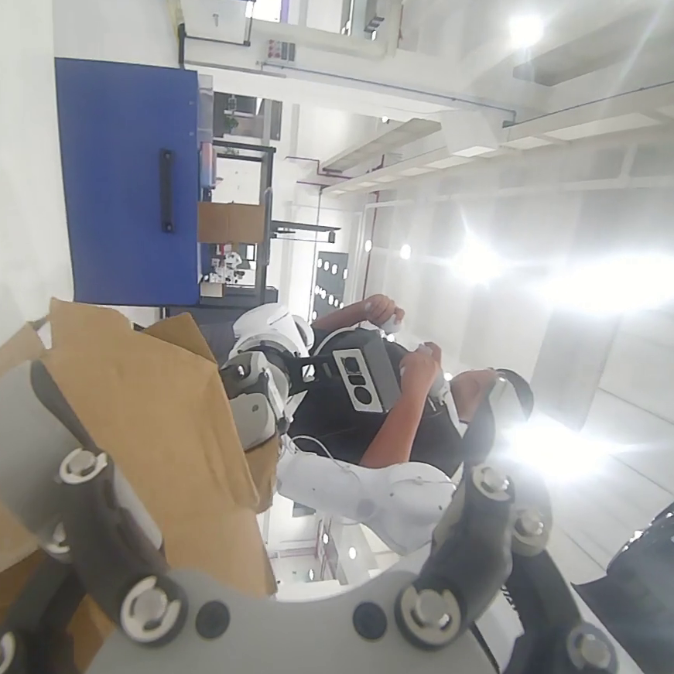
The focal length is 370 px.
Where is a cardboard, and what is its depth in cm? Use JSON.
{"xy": [222, 224], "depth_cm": 80.5}
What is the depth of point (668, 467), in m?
3.665
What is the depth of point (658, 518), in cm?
44.6
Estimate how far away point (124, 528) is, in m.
0.076
